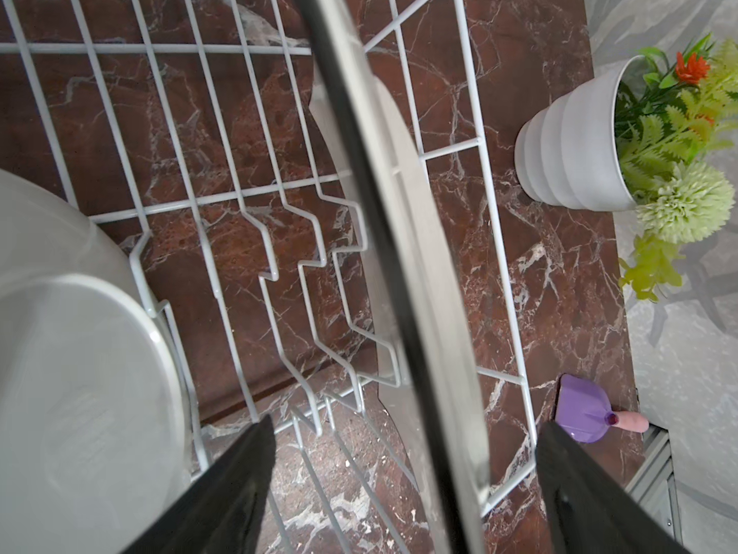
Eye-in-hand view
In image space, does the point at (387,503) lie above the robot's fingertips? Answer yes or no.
no

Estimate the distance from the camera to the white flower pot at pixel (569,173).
approx. 322 mm

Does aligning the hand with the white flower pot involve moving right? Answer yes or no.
yes

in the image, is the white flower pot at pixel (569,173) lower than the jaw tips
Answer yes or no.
no

